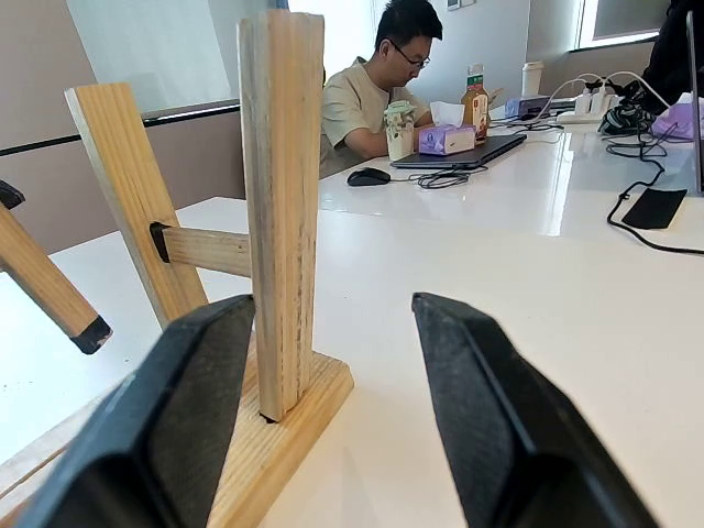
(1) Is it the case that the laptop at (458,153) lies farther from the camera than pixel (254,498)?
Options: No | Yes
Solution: Yes
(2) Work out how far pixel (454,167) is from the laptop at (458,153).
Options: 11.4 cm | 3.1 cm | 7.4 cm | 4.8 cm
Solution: 11.4 cm
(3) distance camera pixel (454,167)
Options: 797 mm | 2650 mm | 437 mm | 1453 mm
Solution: 797 mm
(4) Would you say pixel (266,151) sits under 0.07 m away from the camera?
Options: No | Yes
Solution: No
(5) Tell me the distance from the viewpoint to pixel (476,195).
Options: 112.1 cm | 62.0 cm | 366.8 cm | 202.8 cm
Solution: 62.0 cm
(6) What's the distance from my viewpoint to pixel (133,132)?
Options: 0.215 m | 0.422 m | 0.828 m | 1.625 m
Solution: 0.215 m
